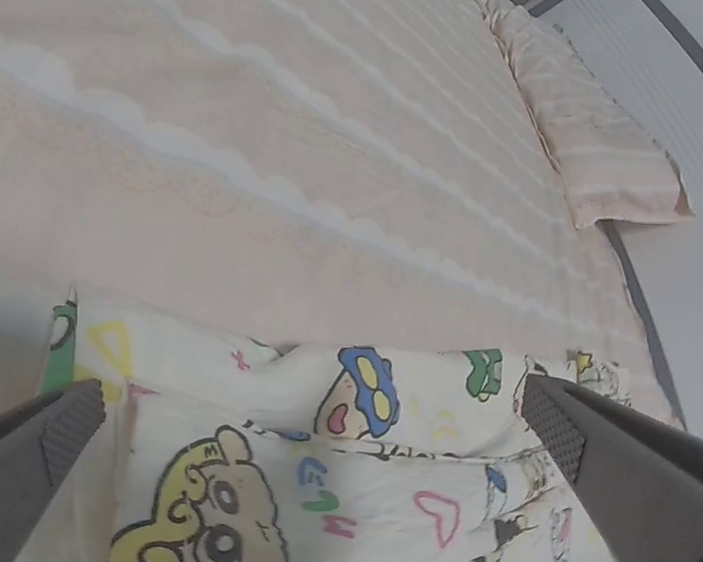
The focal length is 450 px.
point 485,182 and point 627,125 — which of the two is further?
point 627,125

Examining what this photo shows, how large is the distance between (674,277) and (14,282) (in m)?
1.126

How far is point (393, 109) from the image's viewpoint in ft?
1.048

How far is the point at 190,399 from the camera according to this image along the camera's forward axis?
0.384ft

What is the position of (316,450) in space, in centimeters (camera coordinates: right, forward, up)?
(-1.0, 14.2, -5.4)

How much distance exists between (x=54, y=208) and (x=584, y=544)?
0.374 m

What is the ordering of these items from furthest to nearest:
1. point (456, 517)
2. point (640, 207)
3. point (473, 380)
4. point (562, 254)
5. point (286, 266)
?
point (640, 207) > point (562, 254) > point (473, 380) > point (286, 266) > point (456, 517)

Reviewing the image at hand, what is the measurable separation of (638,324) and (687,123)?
508 mm

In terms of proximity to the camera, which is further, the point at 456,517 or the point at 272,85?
the point at 272,85

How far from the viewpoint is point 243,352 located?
0.134 metres

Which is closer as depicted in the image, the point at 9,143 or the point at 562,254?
the point at 9,143

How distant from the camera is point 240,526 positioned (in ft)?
0.331

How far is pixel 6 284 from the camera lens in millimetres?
97

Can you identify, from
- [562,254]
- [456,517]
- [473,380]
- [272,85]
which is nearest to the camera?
[456,517]

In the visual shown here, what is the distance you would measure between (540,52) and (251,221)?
3.154 ft

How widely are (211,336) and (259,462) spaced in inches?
1.48

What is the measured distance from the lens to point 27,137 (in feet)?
0.358

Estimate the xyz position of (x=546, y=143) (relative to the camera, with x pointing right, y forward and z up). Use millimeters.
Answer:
(370, 778, 241)

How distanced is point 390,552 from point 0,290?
0.126 meters

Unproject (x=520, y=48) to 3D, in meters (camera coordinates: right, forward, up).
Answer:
(0.384, 0.863, 0.488)

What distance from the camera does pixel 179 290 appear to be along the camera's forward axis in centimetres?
13.9

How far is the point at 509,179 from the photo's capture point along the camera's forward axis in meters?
0.501

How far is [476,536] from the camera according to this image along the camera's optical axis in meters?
0.181
